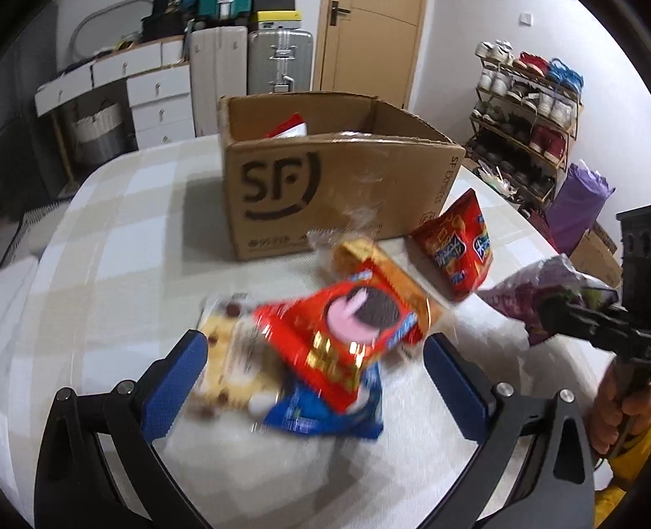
Locate the checked table with one point. Answer n/a if you can't see it.
<112, 255>
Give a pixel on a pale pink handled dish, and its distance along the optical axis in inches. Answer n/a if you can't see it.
n/a
So how far is the spot at pixel <281, 320> from the spot at pixel <514, 150>? A rough figure will do.
about 79 in
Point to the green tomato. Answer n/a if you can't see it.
n/a
Which is farther out, the spot at pixel <495, 379> or the spot at pixel <492, 339>?
the spot at pixel <492, 339>
